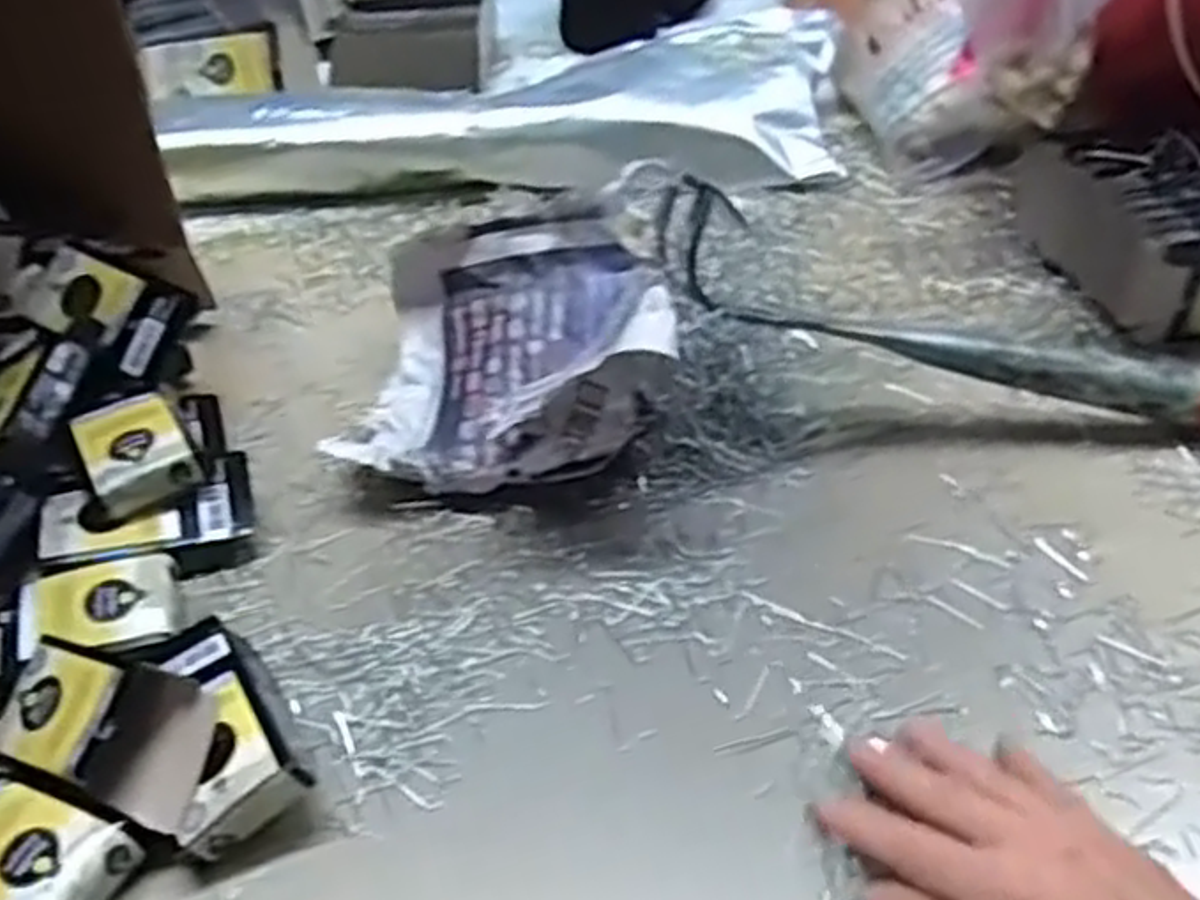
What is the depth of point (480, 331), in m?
0.57
